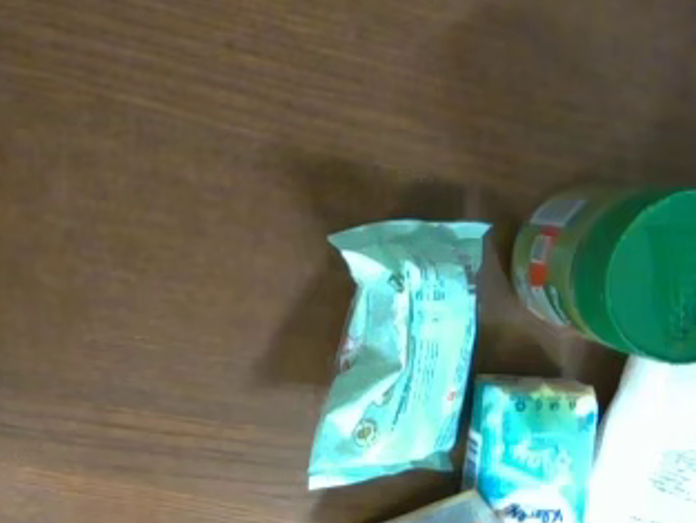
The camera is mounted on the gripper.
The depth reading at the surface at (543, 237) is 13 inches.
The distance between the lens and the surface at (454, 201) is 14 inches.
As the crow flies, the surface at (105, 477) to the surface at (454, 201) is 8 inches.
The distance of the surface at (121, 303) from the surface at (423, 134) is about 6 inches.
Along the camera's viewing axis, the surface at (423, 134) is 14 inches out.
